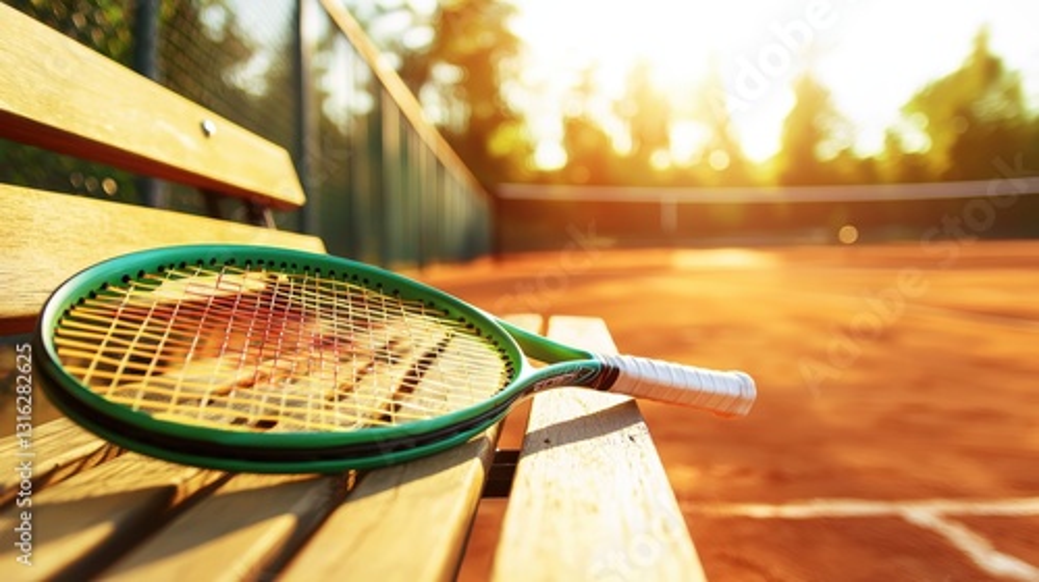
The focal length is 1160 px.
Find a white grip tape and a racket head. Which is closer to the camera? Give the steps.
White grip tape: pixel (682, 385), depth ≈ 108.0 cm
Racket head: pixel (262, 437), depth ≈ 76.5 cm
Compare the depths: 76.5 < 108.0
Answer: racket head
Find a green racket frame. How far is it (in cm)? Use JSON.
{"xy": [296, 441], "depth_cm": 77.3}
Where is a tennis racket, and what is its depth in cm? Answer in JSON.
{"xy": [308, 364], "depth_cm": 104.1}
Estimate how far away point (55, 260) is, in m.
0.971
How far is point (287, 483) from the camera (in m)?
0.796
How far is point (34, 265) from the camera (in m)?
0.945
